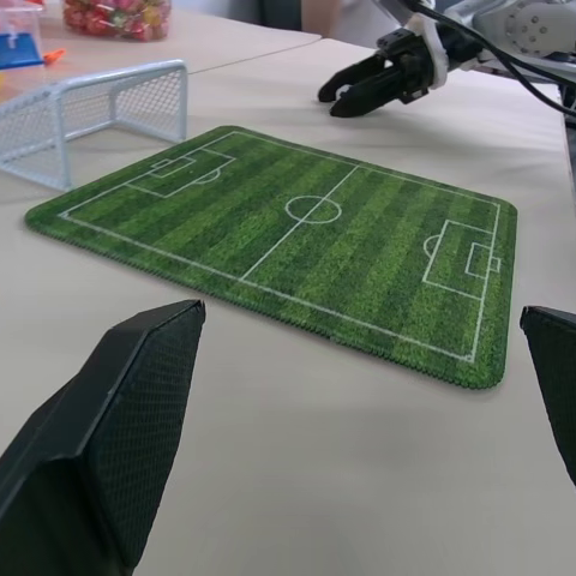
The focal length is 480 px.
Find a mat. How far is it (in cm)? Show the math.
Location: (307, 234)
Edge pixels: (127, 166), (510, 304)
Span in pixels = √((510 - 127)² + (304 - 166)²) = 407 px
Actual span ≈ 23.0 cm
Depth = focal length × actual span / span in pixels = 480 × 23.0 / 407 = 27.1 cm
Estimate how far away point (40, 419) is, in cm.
6.0
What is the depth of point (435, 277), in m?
0.238
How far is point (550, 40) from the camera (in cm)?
38.7
